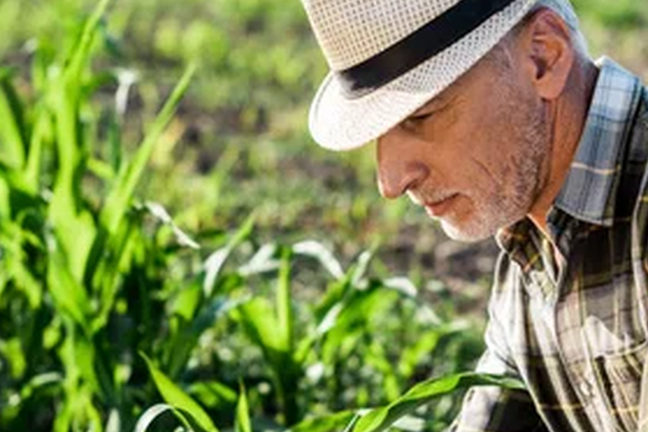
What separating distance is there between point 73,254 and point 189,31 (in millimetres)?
7421

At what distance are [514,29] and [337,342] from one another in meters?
1.42

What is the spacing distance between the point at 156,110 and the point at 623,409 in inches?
227

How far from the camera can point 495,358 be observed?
2289mm

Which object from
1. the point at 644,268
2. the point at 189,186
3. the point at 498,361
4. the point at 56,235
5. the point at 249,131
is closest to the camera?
the point at 644,268

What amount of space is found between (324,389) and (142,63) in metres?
5.97

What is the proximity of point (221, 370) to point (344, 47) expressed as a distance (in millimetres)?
1705

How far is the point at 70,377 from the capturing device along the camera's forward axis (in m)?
3.00

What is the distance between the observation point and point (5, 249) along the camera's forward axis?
338cm

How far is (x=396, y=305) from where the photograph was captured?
4.33 meters

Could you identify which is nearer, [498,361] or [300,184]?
[498,361]

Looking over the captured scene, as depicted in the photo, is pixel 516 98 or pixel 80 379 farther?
pixel 80 379

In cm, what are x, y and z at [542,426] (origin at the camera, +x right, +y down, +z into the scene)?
(29, 28, 231)

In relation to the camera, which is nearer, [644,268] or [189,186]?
[644,268]

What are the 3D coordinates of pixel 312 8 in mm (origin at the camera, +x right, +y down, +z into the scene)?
(-13, -235, 1983)

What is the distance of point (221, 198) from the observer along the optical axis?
18.8ft

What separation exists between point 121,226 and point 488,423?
1014 mm

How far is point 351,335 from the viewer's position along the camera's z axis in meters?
3.24

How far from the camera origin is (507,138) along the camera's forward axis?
1.91 meters

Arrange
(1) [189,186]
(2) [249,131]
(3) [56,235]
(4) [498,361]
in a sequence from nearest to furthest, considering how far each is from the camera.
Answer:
(4) [498,361]
(3) [56,235]
(1) [189,186]
(2) [249,131]

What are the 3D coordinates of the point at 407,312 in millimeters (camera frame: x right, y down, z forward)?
(195, 225, 4048)

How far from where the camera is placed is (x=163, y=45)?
9449 millimetres

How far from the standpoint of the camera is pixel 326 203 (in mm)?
5853
